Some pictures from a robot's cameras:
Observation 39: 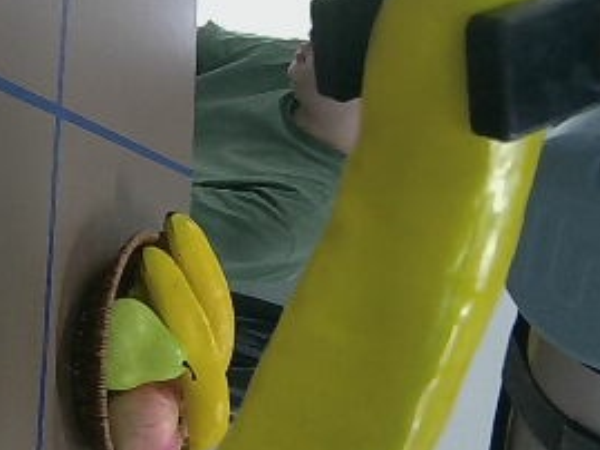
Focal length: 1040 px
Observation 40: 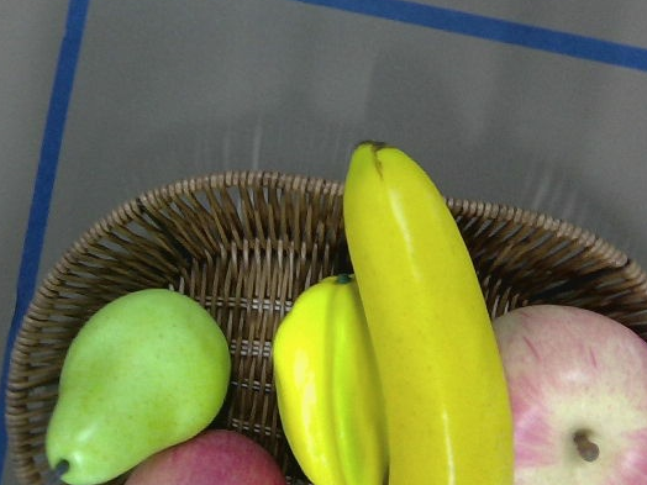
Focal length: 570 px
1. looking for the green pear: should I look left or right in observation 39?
left
